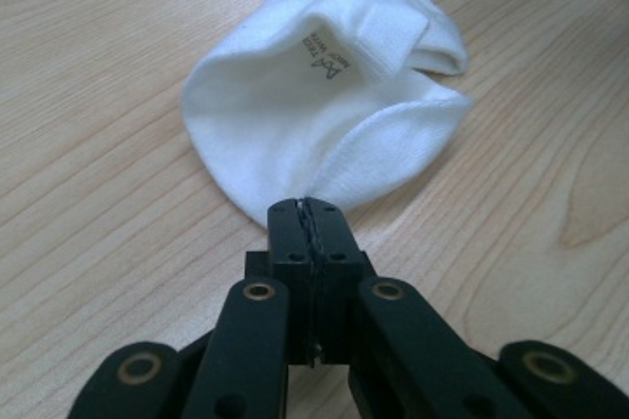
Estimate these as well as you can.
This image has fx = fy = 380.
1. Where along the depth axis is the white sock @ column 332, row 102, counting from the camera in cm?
12.8 centimeters.
